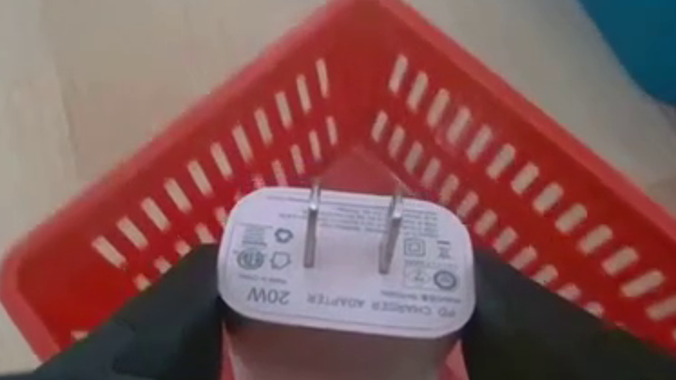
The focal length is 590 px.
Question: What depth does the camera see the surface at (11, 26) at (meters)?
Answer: 0.205 m.

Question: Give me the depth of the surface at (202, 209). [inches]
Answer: 5.9 in.

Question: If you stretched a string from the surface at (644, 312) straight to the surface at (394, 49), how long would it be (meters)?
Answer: 0.087 m.

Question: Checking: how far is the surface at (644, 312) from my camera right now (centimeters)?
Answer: 14.2 cm.

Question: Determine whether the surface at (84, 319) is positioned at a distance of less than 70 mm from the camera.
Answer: No.

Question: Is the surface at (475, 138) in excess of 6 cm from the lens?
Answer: Yes.

